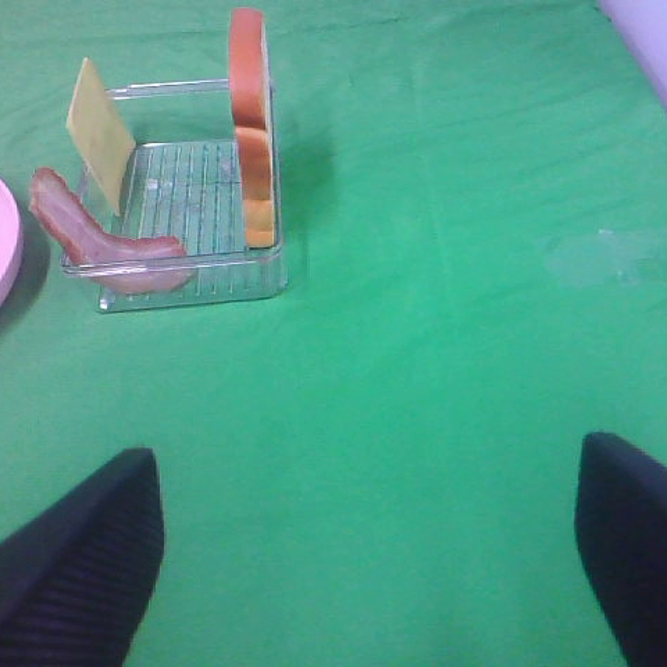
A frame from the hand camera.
Along the direction of approach, how far does the green cloth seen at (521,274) lie ahead of the tips, in inches?

13.5

What's the horizontal offset of the green cloth from the tool tip in this view, in inches?

right by 4.6

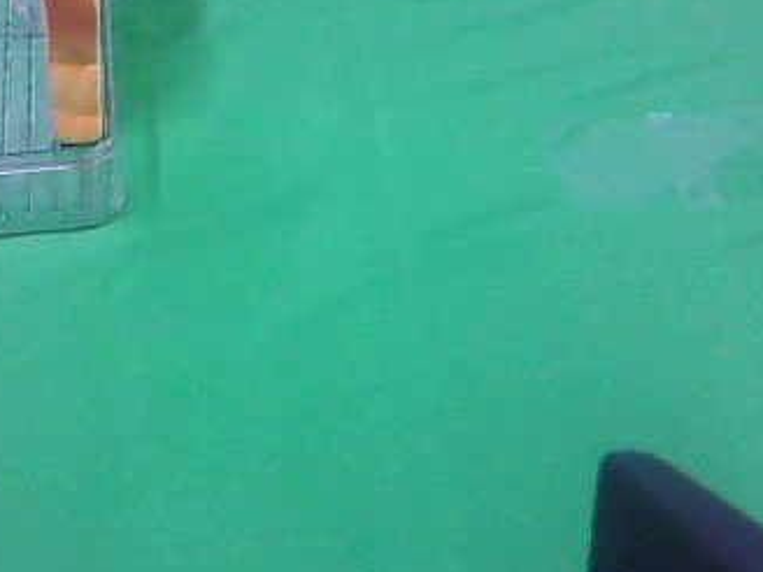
Along the direction of approach, how far does the green cloth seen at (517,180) lie ahead of the tips, in inches?

13.6

What's the horizontal offset of the green cloth from the tool tip in this view, in inches?

right by 4.9

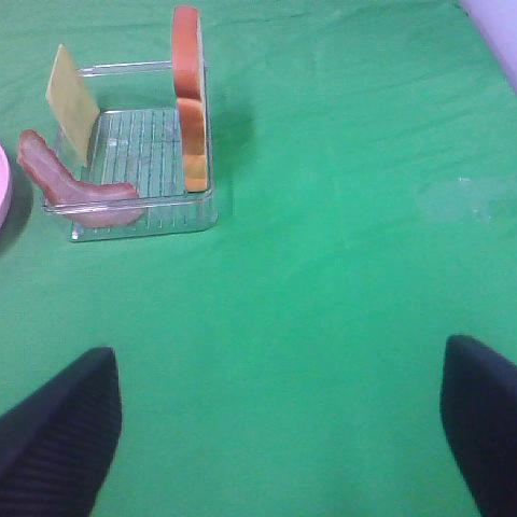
Along the direction of approach, how far does the green cloth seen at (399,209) lie ahead of the tips, in inches?

13.7

What's the horizontal offset of the green cloth from the tool tip in this view, in inches?

right by 4.6

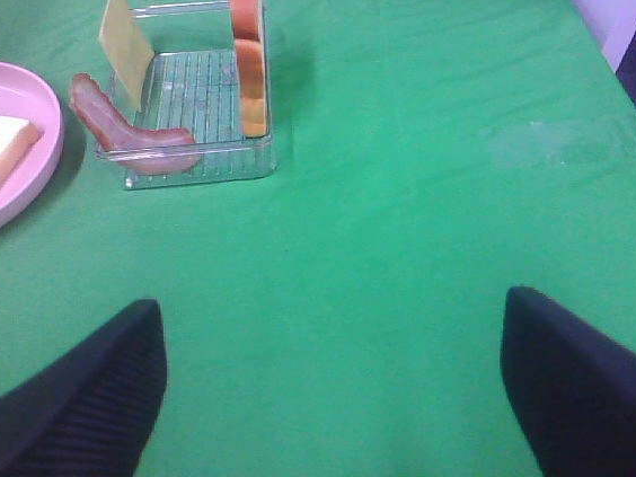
Along the direction of approach, how far does the green cloth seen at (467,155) lie ahead of the tips, in inches?

13.6

What's the horizontal offset of the green cloth from the tool tip in this view, in inches?

right by 4.9

